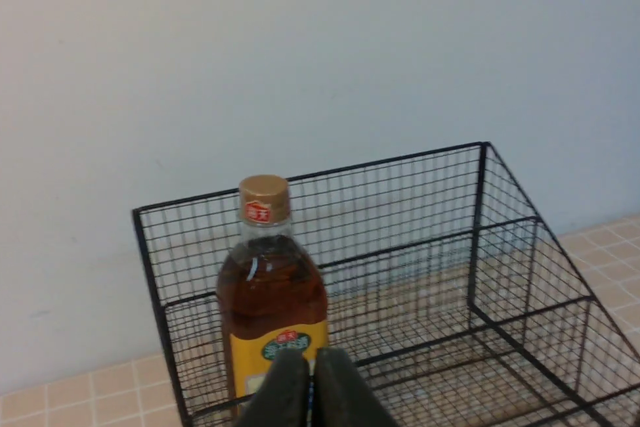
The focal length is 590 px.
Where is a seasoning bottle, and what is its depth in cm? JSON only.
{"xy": [271, 290], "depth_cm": 40.6}
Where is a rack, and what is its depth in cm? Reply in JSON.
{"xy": [507, 375], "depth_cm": 63.3}
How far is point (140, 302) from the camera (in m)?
0.672
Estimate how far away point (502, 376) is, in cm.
63.1
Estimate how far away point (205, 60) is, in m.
0.561
